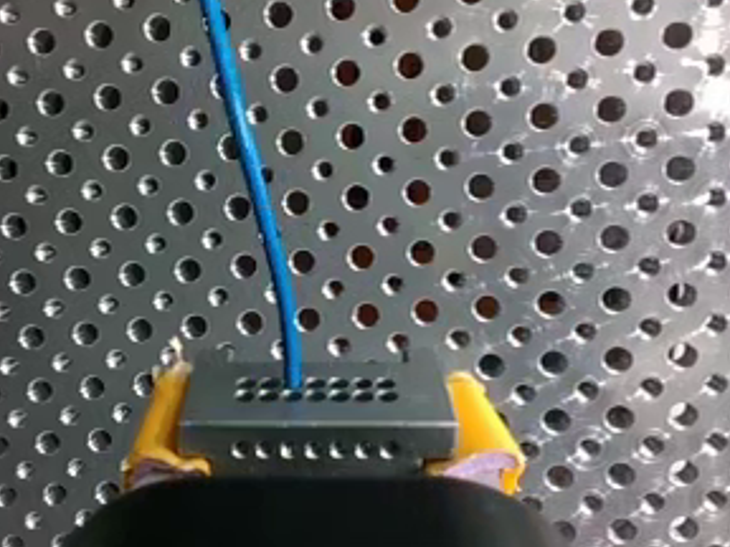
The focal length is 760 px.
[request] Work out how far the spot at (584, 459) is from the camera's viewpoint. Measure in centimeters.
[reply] Roughly 26.5cm
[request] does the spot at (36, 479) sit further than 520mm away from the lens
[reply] No
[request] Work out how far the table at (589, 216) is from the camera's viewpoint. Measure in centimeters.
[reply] Roughly 25.1cm
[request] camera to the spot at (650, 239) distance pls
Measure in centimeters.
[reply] Roughly 25.2cm
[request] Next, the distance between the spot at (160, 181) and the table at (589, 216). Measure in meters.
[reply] Roughly 0.141m
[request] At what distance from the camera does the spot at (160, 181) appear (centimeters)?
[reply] Roughly 25.5cm
